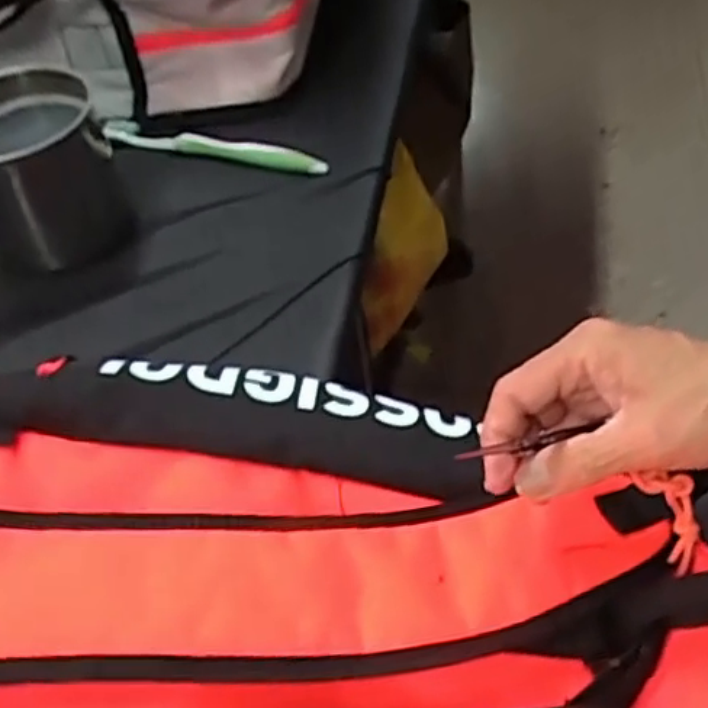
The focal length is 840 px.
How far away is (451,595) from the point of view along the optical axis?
0.380 metres

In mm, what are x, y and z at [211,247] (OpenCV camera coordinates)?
(-98, -73, 583)

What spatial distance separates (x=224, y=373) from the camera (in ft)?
1.472

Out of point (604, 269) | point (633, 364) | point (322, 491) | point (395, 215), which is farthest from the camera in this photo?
point (604, 269)

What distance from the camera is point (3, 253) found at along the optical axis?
1.874ft

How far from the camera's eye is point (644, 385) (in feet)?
1.099

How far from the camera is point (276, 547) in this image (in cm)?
37.8

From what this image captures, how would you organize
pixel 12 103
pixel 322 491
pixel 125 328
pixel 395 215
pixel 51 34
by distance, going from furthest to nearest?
pixel 395 215 → pixel 51 34 → pixel 12 103 → pixel 125 328 → pixel 322 491

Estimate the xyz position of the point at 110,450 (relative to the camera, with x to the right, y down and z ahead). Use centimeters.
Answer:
(-12.2, 4.9, 42.4)

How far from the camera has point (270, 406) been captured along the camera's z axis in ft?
1.450

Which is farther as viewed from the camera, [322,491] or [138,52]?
[138,52]

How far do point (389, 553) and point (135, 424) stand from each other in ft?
0.477

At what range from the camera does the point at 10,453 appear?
0.415 m

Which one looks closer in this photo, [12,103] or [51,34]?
[12,103]

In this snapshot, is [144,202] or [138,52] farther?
[138,52]

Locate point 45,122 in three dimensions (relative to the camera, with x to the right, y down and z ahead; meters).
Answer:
(-0.210, -0.157, 0.590)

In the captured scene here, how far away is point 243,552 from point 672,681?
0.683 ft

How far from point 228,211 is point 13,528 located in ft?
0.979

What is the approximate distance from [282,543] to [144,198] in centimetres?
32.0

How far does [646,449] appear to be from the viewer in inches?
12.85

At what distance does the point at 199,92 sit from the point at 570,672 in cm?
52.6

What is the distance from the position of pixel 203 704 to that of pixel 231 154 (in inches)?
16.21

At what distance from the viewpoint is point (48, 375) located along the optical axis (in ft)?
1.466
